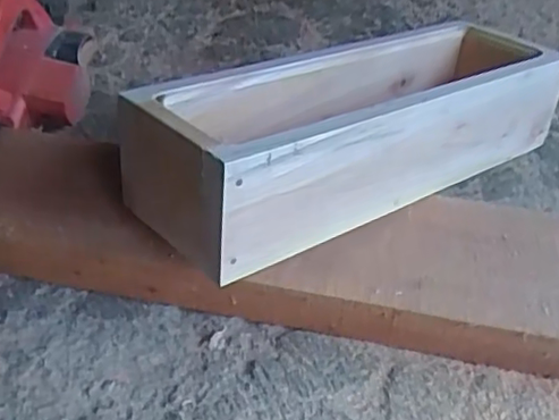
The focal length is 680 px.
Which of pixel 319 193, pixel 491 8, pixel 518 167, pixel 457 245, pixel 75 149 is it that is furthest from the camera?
pixel 491 8

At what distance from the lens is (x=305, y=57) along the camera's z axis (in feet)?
2.25

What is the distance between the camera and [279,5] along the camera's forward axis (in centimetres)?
105.2

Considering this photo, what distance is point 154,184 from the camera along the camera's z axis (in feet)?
1.87

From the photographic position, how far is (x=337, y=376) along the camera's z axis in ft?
1.99

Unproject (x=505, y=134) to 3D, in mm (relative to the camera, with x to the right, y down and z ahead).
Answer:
(240, -80, 726)

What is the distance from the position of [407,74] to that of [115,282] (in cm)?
40.5

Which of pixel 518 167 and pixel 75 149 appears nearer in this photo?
pixel 75 149

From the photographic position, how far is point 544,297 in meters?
0.60

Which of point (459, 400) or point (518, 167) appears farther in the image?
point (518, 167)

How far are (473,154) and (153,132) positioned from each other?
34.2 centimetres

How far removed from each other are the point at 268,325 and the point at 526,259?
0.820ft

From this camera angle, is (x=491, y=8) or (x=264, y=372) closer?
(x=264, y=372)

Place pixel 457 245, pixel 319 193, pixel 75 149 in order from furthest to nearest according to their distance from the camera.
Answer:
1. pixel 75 149
2. pixel 457 245
3. pixel 319 193

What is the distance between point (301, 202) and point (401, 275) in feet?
0.42

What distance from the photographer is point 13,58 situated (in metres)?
0.79

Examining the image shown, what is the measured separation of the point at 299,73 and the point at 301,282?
0.677 ft

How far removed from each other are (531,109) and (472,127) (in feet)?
0.36

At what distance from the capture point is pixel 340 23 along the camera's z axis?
1.02 metres

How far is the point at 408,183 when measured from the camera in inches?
25.42

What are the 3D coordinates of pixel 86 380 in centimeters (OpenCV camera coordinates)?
(-17.3, 15.3, 59.8)

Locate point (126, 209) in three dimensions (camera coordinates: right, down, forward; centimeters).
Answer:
(-14.4, 0.0, 63.3)

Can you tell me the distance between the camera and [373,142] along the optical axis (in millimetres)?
583
